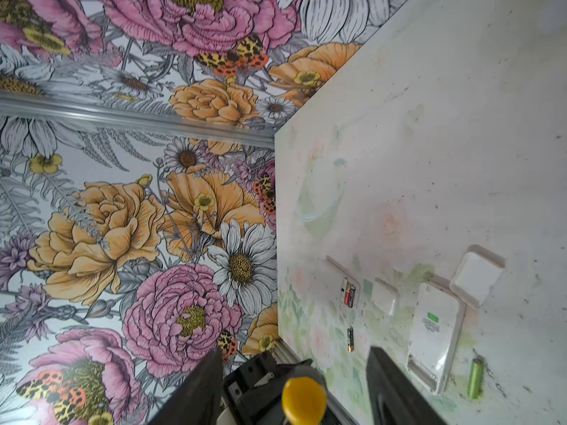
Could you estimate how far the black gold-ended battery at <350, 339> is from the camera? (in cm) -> about 47.8 centimetres
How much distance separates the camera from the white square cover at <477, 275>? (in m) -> about 0.268 metres
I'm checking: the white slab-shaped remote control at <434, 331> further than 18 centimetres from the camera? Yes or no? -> yes
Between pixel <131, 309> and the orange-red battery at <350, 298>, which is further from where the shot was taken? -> pixel <131, 309>
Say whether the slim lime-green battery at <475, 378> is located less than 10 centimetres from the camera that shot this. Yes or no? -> no
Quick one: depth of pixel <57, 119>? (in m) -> about 0.708 metres
